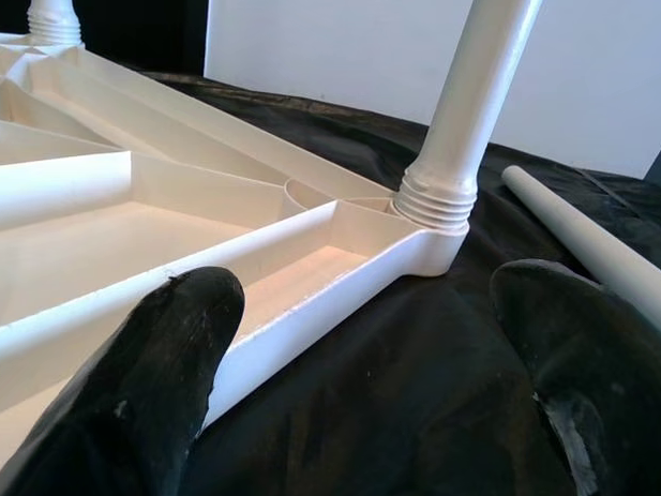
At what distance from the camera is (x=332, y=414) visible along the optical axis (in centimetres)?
15.8

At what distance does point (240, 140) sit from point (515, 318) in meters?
0.251

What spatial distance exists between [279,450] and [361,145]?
385 millimetres

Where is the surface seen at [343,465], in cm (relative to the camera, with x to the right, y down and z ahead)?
(0.4, 7.1, 14.1)

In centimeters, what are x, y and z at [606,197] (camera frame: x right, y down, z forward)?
(34.5, -6.3, 52.8)

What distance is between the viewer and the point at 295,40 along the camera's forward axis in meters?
0.623

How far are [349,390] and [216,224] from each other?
129 millimetres

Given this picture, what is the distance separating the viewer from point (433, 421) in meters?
0.159

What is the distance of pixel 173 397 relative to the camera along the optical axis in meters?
0.069

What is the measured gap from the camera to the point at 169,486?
0.236 ft

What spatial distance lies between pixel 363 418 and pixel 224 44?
629mm

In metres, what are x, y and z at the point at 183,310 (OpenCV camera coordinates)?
(-0.025, 0.011, 0.074)

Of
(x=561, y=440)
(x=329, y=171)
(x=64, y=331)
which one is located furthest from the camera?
(x=329, y=171)

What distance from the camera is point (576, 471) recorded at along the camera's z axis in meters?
0.071

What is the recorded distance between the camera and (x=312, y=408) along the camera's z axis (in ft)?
0.520

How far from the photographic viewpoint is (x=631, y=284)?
10.98 inches

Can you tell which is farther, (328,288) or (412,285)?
(412,285)

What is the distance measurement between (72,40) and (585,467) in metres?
0.579

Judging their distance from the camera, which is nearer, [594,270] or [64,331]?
[64,331]

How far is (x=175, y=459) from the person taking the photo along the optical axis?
0.238ft

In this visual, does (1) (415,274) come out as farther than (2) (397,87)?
No

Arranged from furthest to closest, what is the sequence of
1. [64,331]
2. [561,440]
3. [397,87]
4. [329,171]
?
[397,87] → [329,171] → [64,331] → [561,440]

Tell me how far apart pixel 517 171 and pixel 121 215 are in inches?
15.27
